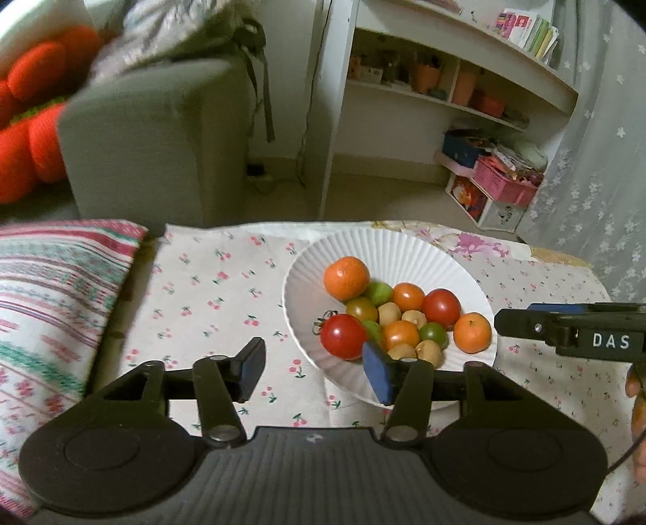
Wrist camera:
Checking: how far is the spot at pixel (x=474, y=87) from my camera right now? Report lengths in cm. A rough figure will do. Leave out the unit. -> 97
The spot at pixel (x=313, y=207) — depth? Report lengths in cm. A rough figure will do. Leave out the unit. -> 99
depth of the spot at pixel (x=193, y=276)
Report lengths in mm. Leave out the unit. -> 314
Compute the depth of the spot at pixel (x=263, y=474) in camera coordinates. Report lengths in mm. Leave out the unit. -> 48
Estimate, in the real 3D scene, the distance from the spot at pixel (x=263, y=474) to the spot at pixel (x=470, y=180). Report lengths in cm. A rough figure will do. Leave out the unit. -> 137
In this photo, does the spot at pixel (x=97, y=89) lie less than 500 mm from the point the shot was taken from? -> yes
